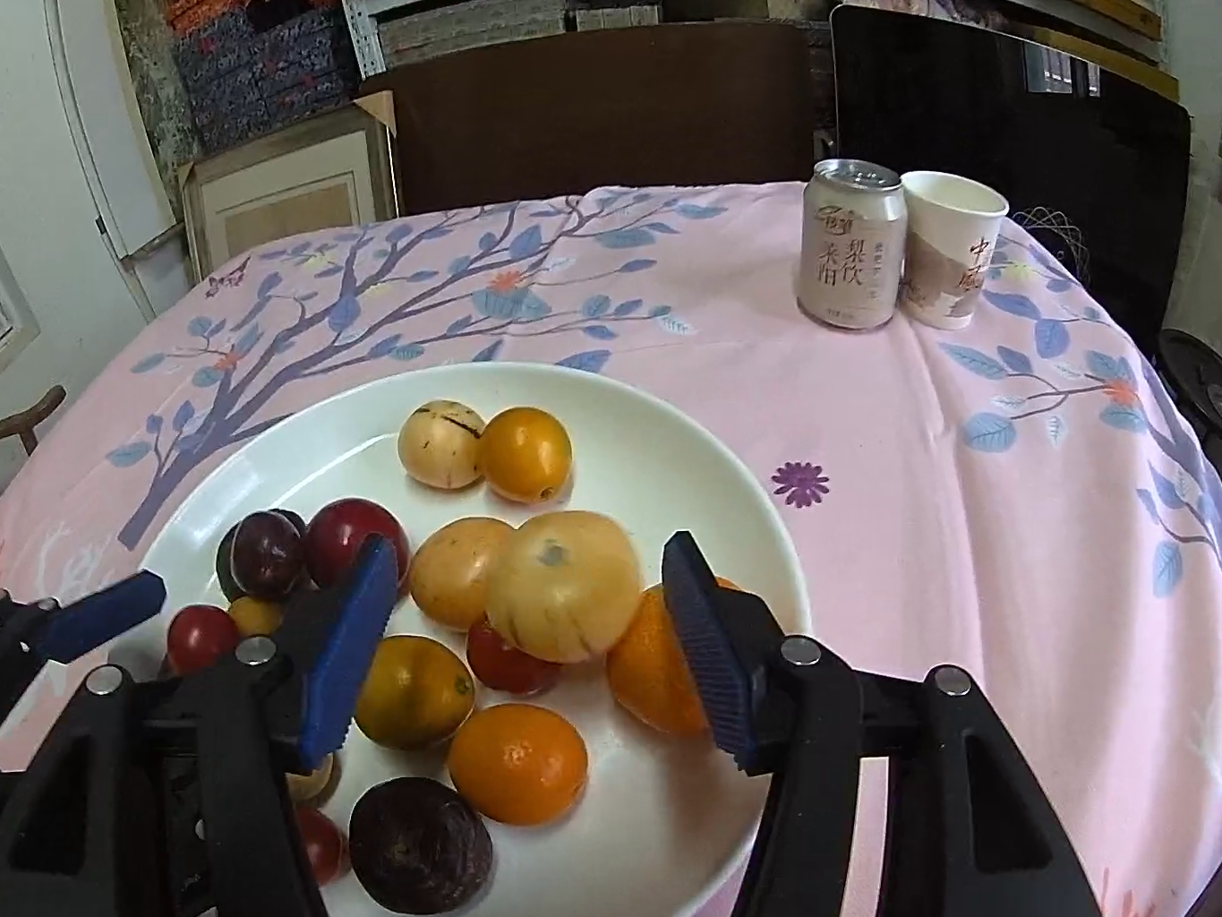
(1) If someone who confuses left with right were asked to point at the object on the left here, which would they point at, the paper cup or the red tomato at pixel <495, 663>?
Solution: The paper cup
(2) Turn this picture through a full turn: is the paper cup then on the right or left of it?
Solution: Right
(3) Would a camera move just long enough to touch the red tomato at pixel <495, 663> be too short to touch the paper cup?
Solution: Yes
(4) In a camera coordinate system whose z axis points into the scene, would the red tomato at pixel <495, 663> sit at a higher z than the paper cup?
Solution: No
